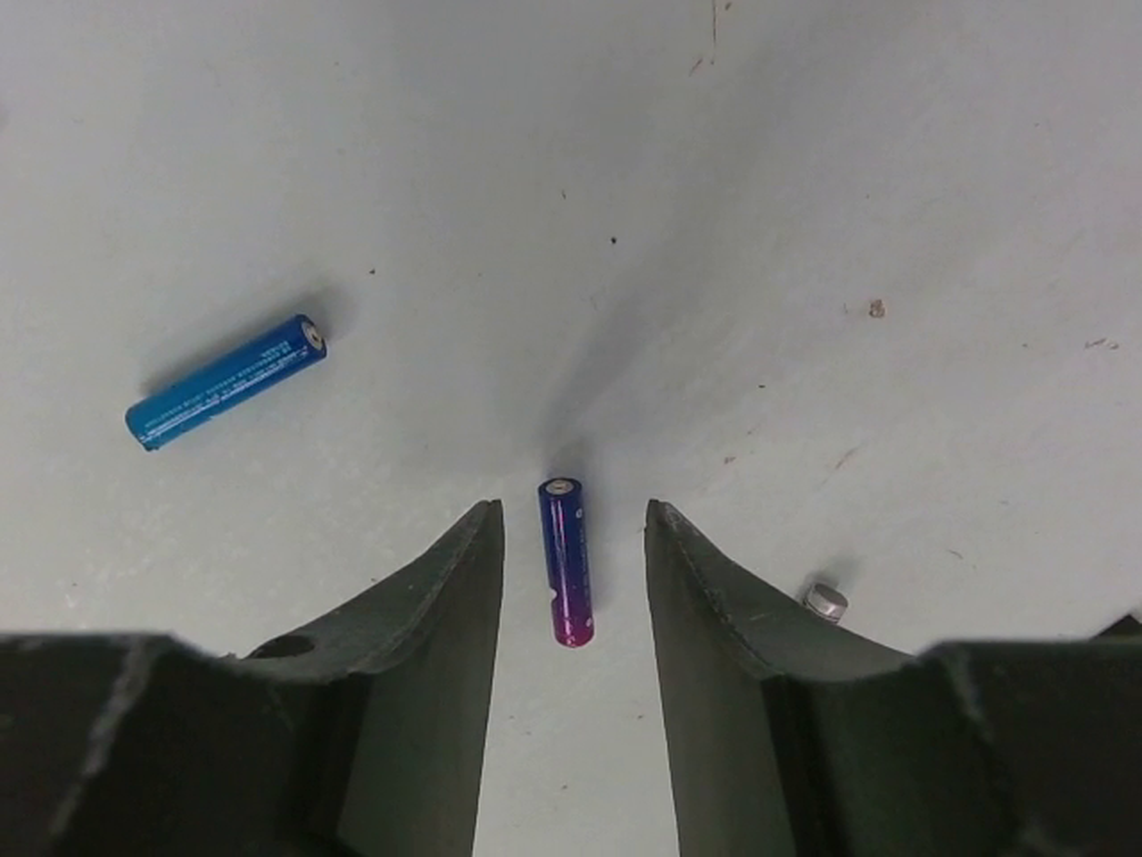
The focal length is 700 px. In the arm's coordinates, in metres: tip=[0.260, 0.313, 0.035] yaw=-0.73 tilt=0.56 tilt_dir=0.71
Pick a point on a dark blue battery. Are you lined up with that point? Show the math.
Dark blue battery: pixel (561, 495)
Going straight down, the gripper lands at: (569, 484)
Error right in the picture ≈ -0.002 m
Error up in the picture ≈ -0.002 m
Picture right, in the arm's axes = (cos(yaw), sin(yaw)) = (cos(-0.73), sin(-0.73)) = (0.745, -0.667)
Picture up, in the arm's axes = (-sin(yaw), cos(yaw)) = (0.667, 0.745)
Move = error right × picture right + error up × picture up = -0.002 × (0.745, -0.667) + (-0.002) × (0.667, 0.745) = (-0.003, 0.000) m
Goal = tip + move = (0.260, 0.313) + (-0.003, 0.000) = (0.257, 0.313) m
Distance to move = √((-0.003)² + 0.000²) = 0.003 m
Lined up (within 0.02 m)? 0.003 < 0.02, so yes
